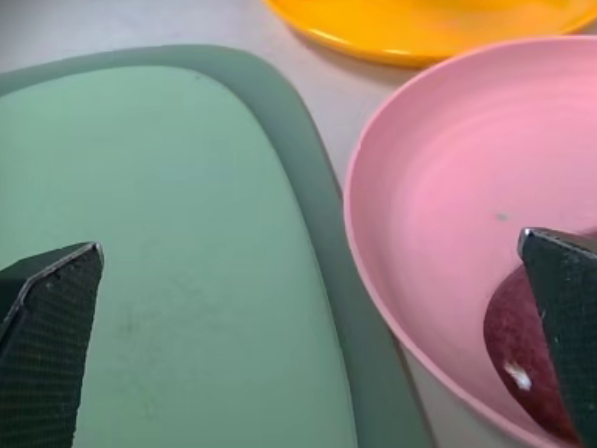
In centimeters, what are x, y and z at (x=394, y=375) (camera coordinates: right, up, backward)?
(3.1, -4.9, -20.2)

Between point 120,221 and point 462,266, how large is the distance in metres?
0.138

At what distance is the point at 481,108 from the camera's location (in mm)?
287

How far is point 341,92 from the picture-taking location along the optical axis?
30.8 cm

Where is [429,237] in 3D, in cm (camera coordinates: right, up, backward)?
(5.0, -0.5, -24.1)

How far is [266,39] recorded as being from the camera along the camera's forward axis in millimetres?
342

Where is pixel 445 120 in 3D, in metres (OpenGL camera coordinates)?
(0.065, 0.046, -0.279)

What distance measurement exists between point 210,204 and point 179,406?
89mm

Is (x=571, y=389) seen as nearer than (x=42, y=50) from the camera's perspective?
Yes

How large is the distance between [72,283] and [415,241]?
171mm

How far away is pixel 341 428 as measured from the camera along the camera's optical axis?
0.191 metres

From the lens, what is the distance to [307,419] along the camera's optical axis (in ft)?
0.635

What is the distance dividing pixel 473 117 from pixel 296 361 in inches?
5.74

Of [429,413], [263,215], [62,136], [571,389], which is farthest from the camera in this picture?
[62,136]

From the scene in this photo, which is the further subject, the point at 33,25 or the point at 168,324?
the point at 33,25

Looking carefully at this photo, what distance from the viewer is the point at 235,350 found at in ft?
0.693

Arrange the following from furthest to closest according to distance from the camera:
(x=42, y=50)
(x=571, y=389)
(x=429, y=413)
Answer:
(x=42, y=50) > (x=429, y=413) > (x=571, y=389)

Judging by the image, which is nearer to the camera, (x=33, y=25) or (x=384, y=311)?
(x=384, y=311)

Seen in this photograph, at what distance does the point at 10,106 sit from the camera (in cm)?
30.3

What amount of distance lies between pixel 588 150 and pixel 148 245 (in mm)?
191

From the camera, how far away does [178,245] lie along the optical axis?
243 mm

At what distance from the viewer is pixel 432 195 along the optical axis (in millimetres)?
256

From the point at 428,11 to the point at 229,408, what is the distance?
25.5cm
